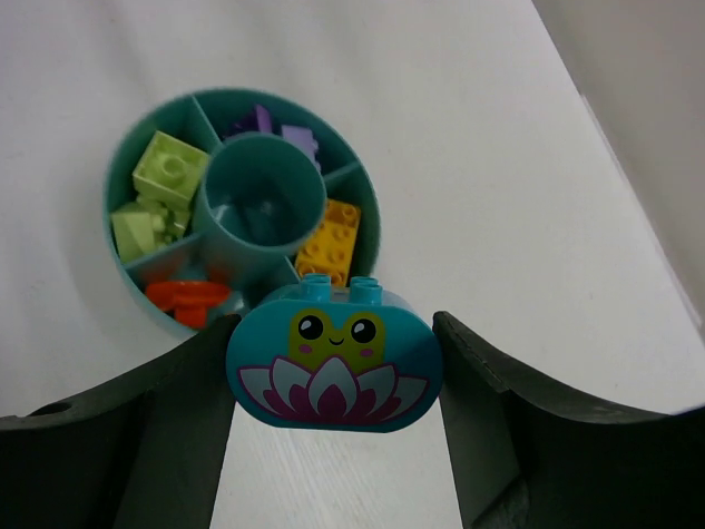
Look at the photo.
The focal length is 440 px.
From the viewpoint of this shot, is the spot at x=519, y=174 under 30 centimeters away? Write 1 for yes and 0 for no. 0
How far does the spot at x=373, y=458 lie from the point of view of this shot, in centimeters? 32.3
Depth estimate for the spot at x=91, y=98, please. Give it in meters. 0.310
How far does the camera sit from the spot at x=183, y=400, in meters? 0.095
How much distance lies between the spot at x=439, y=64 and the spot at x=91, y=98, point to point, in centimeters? 32.6
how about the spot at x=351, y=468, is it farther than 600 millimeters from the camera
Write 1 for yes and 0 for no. 0
